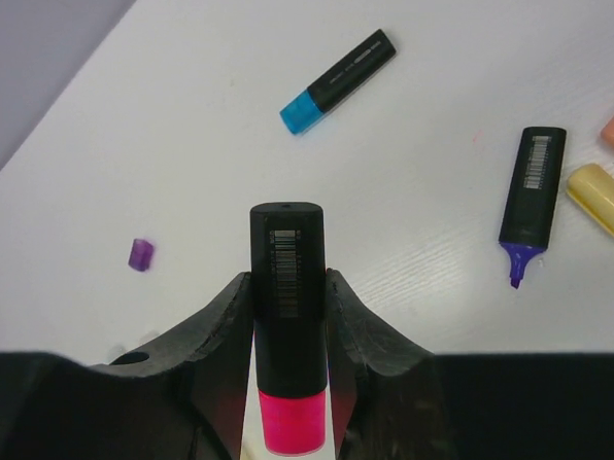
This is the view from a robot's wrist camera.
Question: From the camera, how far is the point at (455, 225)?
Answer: 280 millimetres.

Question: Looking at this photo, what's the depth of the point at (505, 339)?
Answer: 260 millimetres.

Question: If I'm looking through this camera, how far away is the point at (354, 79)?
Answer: 315 millimetres.

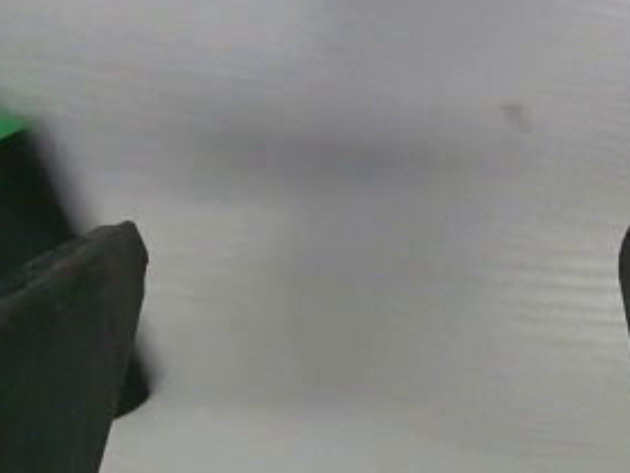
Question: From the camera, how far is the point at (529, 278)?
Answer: 215 millimetres.

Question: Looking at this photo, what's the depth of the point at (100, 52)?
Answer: 206 millimetres.

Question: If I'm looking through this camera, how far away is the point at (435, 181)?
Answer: 210 millimetres.

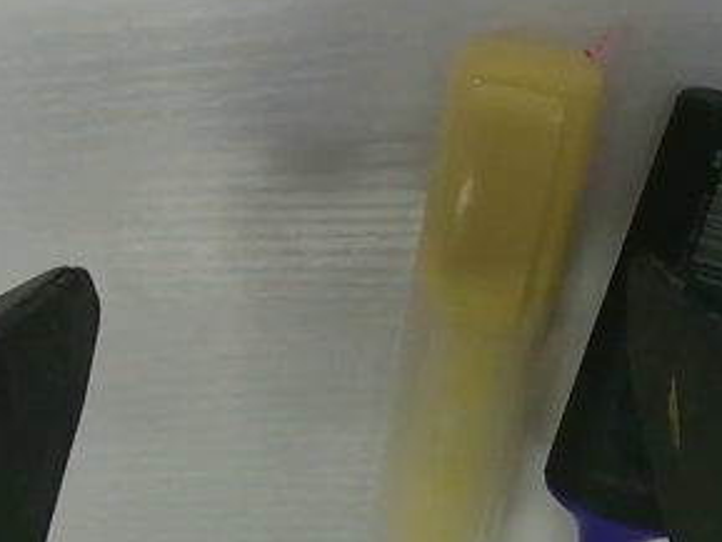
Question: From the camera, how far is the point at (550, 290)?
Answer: 160 millimetres.

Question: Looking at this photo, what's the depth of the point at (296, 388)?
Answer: 192 millimetres.

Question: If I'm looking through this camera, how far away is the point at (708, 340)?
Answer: 112 millimetres.

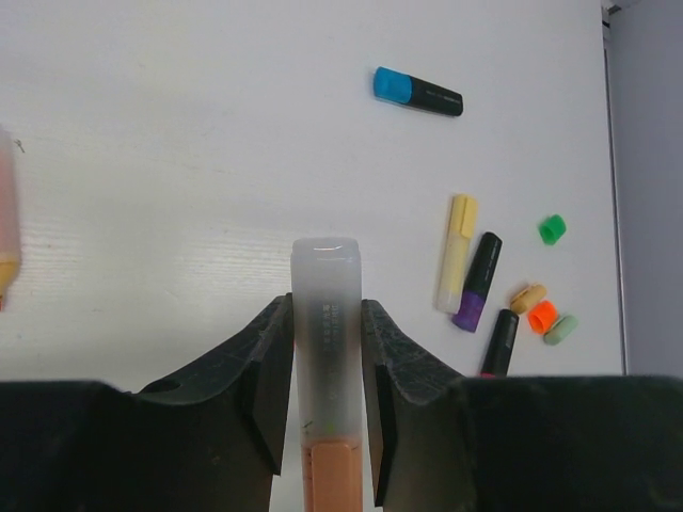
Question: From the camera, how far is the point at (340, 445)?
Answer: 149 millimetres.

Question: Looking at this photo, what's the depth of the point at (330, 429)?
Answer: 148 millimetres.

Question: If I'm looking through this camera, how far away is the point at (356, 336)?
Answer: 144 millimetres.

